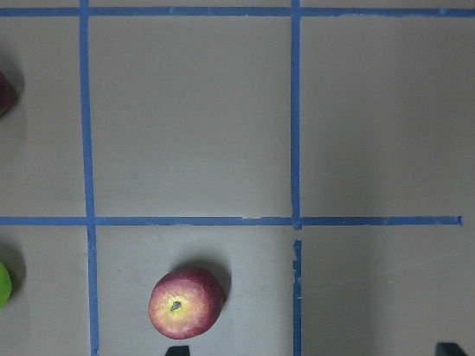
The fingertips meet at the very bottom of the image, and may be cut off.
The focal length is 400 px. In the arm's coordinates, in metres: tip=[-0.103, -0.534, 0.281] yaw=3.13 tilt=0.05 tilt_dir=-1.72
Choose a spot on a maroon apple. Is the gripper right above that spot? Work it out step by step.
Maroon apple: at (187, 298)
Going straight down, the gripper lands at: (290, 242)
Error right in the image ~ -0.109 m
Error up in the image ~ -0.049 m
Image right, in the arm's axes = (cos(yaw), sin(yaw)) = (cos(3.13), sin(3.13)) = (-1.000, 0.012)
Image up, in the arm's axes = (-sin(yaw), cos(yaw)) = (-0.012, -1.000)
Move = error right * image right + error up * image up = -0.109 * (-1.000, 0.012) + (-0.049) * (-0.012, -1.000) = (0.110, 0.048) m
New position = tip + move = (-0.103, -0.534) + (0.110, 0.048) = (0.007, -0.486) m
Distance to move = sqrt(0.110**2 + 0.048**2) = 0.120 m
Lined up (within 0.02 m)? 0.120 >= 0.02, so no
